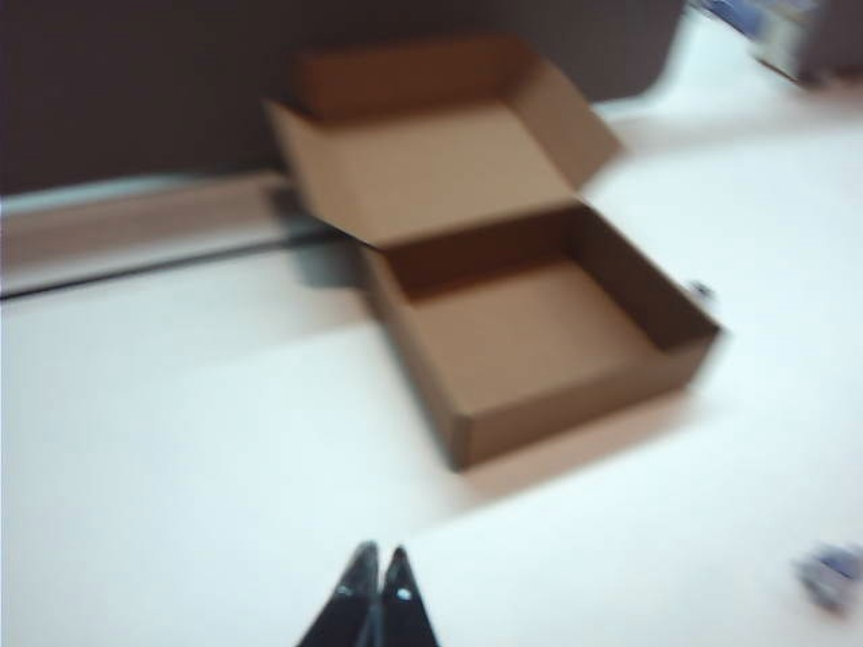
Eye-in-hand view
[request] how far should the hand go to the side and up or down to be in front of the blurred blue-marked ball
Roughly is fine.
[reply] right: 24 cm and down: 23 cm
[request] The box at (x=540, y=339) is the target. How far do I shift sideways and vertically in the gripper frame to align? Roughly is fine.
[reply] right: 9 cm and down: 17 cm
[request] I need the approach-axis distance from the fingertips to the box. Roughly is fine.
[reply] ~37 cm
